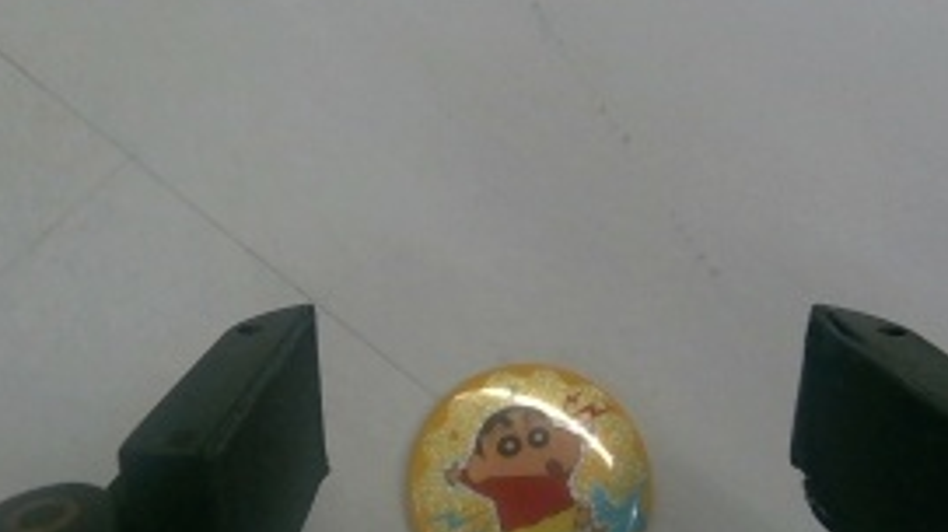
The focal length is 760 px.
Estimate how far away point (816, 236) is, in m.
0.162
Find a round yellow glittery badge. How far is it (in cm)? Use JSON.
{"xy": [533, 481], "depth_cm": 13.7}
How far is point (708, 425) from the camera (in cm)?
14.8
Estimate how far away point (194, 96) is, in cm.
17.0
